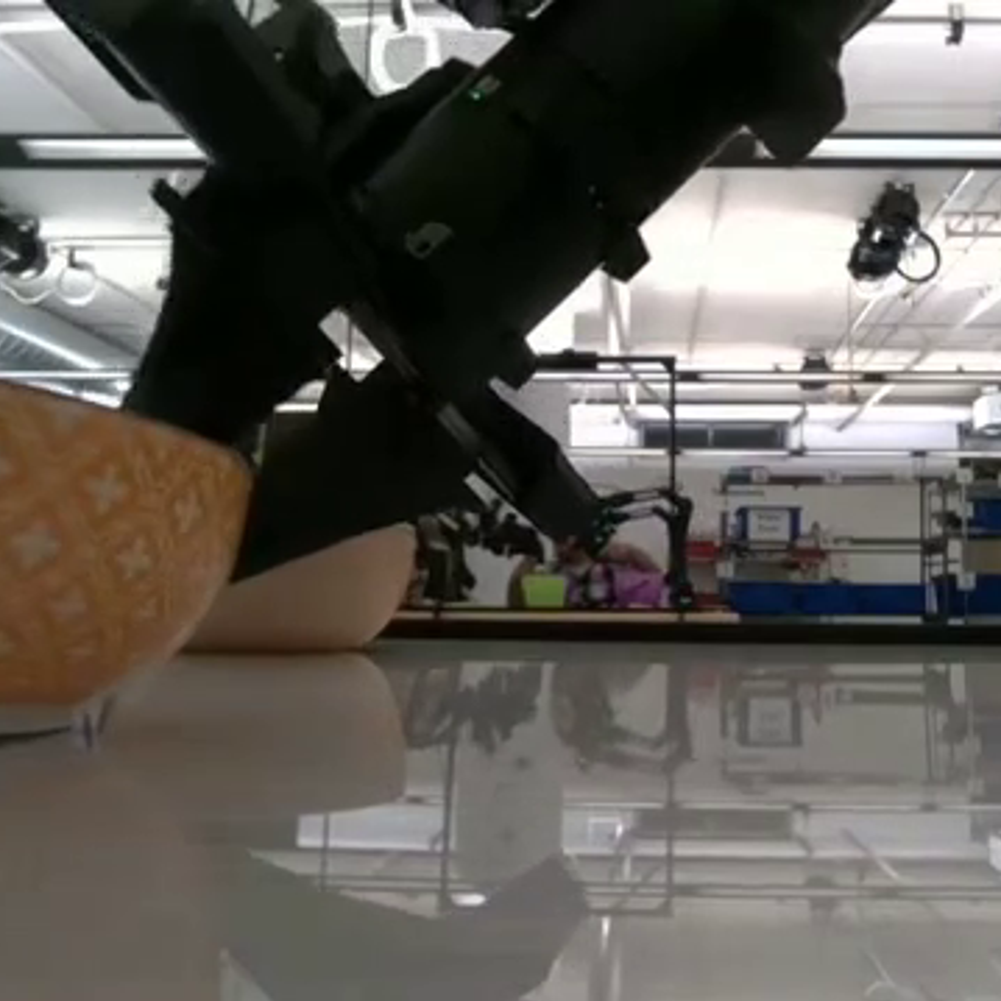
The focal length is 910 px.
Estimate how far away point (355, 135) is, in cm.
22.3
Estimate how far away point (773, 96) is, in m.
0.249
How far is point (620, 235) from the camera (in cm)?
23.4
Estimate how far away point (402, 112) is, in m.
0.232
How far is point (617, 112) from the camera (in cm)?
21.8
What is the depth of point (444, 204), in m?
0.207
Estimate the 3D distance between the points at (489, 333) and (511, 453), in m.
0.068
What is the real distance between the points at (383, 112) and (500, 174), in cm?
4.2
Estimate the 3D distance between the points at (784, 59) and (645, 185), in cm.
5.2
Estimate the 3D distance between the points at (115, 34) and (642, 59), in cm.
11.9
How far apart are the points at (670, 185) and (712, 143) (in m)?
0.017
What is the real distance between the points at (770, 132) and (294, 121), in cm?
14.7
